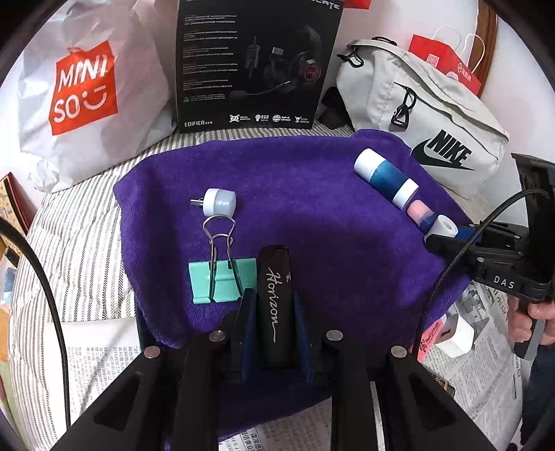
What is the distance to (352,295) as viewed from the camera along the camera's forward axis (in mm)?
143

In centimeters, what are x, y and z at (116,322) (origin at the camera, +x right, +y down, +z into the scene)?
(-10.9, 5.6, 10.9)

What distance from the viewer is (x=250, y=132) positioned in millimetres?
279

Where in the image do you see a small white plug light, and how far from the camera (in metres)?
[218, 201], 0.154 metres

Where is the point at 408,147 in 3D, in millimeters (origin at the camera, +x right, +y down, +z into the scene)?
(194, -136, 243)

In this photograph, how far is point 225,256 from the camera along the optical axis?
5.86 inches

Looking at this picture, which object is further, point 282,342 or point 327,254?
point 327,254

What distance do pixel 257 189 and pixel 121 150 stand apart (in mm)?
178

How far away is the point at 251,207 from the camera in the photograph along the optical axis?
180 mm

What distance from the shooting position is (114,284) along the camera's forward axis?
0.127 m

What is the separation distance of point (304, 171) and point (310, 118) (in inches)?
5.79

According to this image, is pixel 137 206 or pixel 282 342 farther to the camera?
pixel 137 206

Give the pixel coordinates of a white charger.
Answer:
(454, 334)

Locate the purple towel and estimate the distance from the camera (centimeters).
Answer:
(312, 222), 17.9 centimeters

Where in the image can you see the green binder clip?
(222, 281)

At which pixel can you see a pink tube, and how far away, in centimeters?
(428, 338), 11.2 centimeters

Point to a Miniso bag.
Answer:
[83, 93]

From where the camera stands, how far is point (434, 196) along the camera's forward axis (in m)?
0.219

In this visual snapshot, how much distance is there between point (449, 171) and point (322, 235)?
0.980ft

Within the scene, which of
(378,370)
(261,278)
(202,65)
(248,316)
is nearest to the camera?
(378,370)

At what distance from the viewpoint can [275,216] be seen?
0.582ft

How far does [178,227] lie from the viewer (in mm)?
155

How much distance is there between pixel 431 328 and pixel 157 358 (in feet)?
0.570
